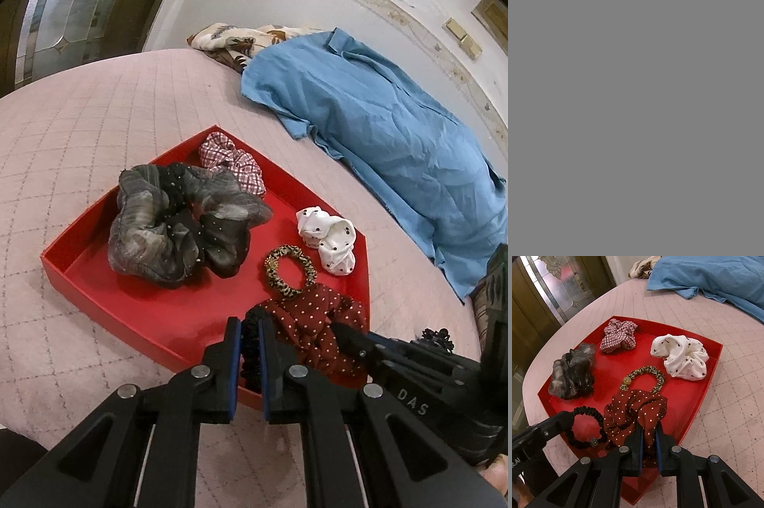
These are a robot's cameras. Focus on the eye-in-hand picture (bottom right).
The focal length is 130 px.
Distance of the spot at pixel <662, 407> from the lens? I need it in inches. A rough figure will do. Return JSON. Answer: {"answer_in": 5}
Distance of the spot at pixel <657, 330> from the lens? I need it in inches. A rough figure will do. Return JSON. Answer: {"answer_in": 8}
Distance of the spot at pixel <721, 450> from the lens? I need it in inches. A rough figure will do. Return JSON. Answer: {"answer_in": 4}
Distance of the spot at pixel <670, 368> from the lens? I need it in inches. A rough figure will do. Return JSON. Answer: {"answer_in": 6}
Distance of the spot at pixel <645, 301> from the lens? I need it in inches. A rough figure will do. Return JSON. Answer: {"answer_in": 14}
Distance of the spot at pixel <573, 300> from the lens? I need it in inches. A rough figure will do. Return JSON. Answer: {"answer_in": 27}
